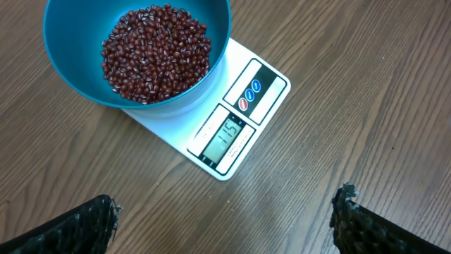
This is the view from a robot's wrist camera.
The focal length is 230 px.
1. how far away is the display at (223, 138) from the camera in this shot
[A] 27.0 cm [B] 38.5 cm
[A]
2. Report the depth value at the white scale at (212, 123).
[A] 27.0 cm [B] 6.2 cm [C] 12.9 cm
[A]
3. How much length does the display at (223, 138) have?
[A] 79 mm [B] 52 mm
[B]
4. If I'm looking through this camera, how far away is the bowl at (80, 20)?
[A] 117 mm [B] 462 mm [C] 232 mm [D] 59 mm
[C]
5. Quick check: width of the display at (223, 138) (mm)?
21 mm
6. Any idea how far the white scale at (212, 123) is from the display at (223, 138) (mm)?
22 mm
